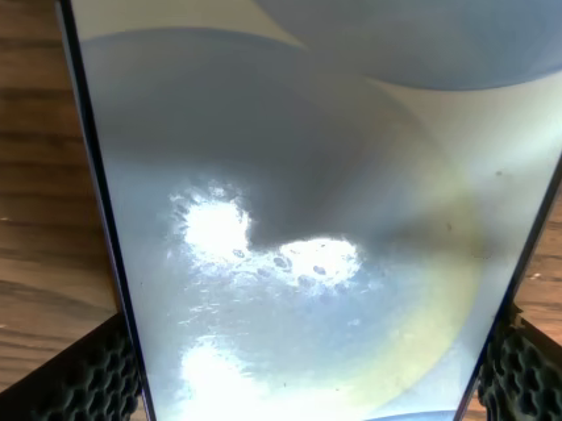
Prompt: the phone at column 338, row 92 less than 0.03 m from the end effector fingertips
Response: Nope.

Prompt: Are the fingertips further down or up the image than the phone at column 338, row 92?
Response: Down.

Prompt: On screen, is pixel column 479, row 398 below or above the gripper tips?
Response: Below.

